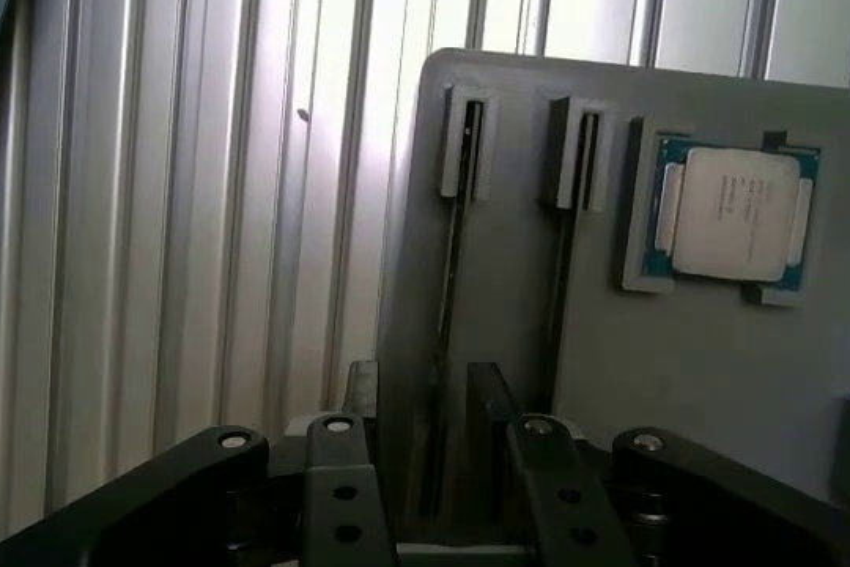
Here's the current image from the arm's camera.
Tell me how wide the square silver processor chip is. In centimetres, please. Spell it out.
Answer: four centimetres
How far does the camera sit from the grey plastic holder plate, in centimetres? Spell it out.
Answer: twenty-two centimetres
